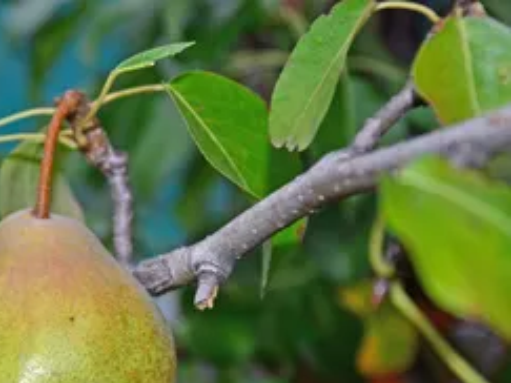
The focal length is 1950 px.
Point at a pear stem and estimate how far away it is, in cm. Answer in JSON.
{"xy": [49, 150], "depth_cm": 55.0}
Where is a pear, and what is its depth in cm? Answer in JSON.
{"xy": [38, 363], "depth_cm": 50.8}
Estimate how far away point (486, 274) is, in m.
0.40
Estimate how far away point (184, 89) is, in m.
0.57
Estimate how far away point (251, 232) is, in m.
0.51
